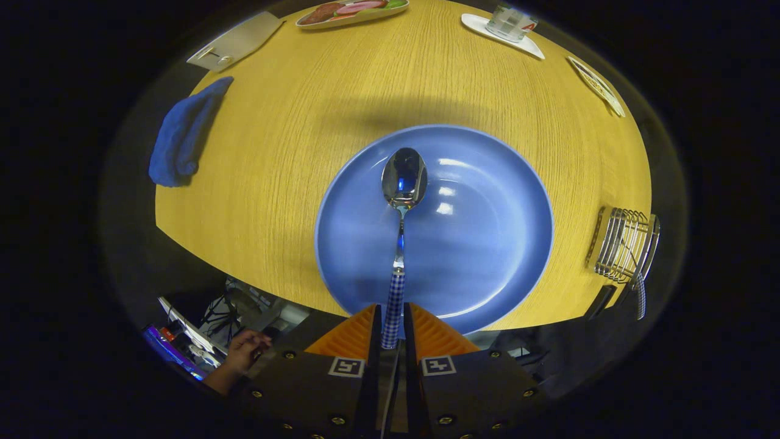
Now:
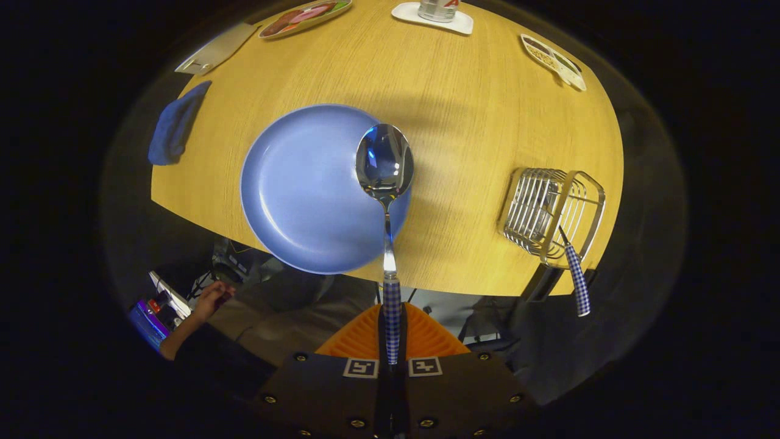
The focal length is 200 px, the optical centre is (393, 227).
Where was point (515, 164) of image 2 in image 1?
[601, 203]
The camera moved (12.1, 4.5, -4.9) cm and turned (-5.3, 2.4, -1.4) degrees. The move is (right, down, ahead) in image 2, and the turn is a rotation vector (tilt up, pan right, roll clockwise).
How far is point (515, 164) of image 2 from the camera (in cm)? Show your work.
In image 1: (601, 203)
Lens distortion: too large to triangulate
Depth by eye ≈ 20.9 cm
